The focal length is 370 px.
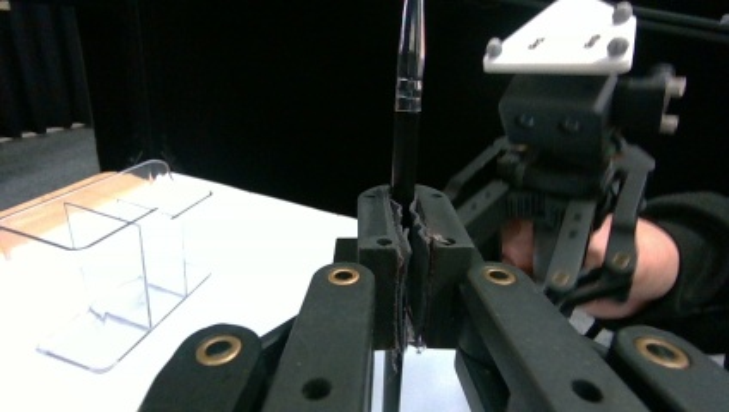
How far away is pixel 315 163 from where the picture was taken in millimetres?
1100

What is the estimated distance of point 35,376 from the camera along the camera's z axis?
24.0 centimetres

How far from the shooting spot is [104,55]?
1159 mm

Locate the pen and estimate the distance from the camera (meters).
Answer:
(408,103), 0.093 meters

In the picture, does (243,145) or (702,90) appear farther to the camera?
(243,145)

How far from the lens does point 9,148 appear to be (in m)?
1.825

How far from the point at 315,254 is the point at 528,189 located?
0.899 feet

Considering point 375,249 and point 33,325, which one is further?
point 33,325

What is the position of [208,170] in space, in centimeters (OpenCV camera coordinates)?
(-52.7, -12.1, 126.0)

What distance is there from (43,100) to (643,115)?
104.33 inches

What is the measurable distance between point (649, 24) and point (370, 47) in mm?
618

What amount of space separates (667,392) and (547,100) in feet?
0.462

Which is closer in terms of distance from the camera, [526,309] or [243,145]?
[526,309]

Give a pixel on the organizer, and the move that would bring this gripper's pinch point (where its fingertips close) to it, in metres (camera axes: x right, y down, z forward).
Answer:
(121, 258), offset (-0.166, 0.026, 0.125)

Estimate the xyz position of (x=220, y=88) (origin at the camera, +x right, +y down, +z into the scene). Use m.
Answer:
(-0.433, -0.356, 1.120)

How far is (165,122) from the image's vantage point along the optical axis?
4.056ft

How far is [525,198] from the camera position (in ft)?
0.608

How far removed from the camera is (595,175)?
16.7 cm

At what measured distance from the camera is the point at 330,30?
3.161 feet
